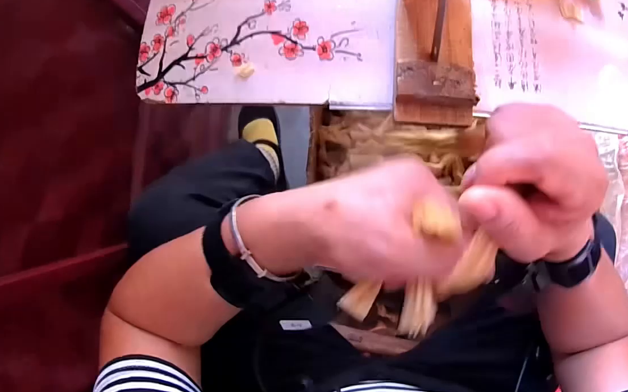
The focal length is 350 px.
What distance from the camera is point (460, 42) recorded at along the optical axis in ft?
0.75

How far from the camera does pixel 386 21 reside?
25.3 cm

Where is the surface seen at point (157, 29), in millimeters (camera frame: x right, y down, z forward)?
(-152, -148, 274)

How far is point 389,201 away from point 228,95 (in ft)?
0.54

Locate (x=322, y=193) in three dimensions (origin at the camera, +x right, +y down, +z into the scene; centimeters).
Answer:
(0.5, -0.1, 19.0)

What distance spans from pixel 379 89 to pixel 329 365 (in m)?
0.32

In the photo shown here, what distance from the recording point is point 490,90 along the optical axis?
0.25m

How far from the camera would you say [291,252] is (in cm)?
19.7

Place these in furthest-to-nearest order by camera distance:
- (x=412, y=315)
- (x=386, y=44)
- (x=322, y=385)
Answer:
(x=322, y=385) → (x=386, y=44) → (x=412, y=315)

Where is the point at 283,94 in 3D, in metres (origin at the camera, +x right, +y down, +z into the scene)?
(-0.026, -0.078, 0.265)

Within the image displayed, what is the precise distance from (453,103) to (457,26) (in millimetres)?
65

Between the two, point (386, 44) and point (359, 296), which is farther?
point (386, 44)

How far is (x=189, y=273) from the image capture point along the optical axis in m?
0.25

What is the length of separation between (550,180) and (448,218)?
0.06 m

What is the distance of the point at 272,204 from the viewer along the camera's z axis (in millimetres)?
205

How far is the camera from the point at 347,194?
18.3 centimetres

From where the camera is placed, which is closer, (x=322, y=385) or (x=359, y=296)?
(x=359, y=296)

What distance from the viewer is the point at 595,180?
12.3 cm

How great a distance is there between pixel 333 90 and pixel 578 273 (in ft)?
0.76

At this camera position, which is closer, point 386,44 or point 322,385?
point 386,44

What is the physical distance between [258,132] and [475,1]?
1.668 feet

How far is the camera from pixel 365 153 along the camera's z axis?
51.1cm

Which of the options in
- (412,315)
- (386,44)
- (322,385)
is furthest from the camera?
(322,385)
